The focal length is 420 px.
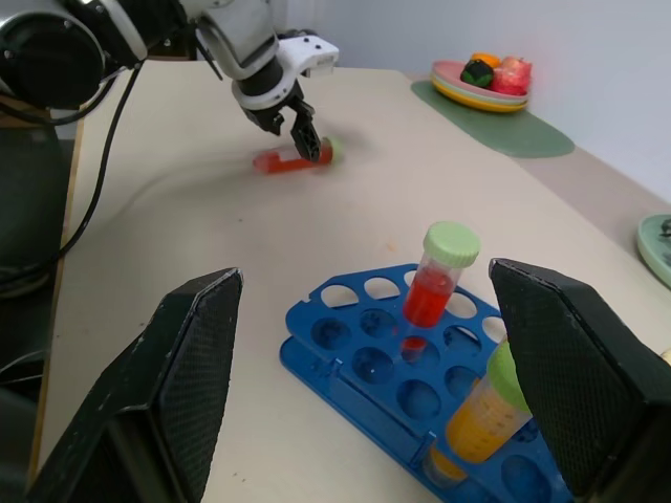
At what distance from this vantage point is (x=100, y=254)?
0.348 meters

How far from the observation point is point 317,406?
0.912 ft

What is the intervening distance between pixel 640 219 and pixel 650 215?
2.9cm

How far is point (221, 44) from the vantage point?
36.0cm

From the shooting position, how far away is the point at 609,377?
0.061 meters

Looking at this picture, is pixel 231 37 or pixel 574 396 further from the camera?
pixel 231 37

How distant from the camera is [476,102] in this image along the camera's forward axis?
29.43 inches

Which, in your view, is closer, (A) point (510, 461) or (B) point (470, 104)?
(A) point (510, 461)

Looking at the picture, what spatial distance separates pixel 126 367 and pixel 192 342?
0.036 ft

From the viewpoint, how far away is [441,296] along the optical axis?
27.2 cm

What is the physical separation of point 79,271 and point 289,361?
0.613 ft

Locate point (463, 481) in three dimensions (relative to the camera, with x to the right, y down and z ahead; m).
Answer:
(0.077, 0.134, 0.235)

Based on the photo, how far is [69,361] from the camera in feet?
0.904

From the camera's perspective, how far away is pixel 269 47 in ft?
1.265

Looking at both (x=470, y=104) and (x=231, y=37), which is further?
(x=470, y=104)

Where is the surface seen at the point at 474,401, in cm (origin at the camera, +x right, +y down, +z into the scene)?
(7.3, 7.8, 20.8)

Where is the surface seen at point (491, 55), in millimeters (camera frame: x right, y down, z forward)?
(320, -381, 822)

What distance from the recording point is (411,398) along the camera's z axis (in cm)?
25.6

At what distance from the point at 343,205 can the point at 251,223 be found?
0.356 feet

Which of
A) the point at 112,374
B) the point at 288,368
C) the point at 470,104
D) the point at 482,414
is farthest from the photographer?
the point at 470,104

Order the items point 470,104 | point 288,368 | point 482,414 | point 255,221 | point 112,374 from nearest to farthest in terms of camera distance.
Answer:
point 112,374, point 482,414, point 288,368, point 255,221, point 470,104

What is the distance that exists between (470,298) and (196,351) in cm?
28.7

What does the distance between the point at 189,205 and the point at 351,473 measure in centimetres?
28.6
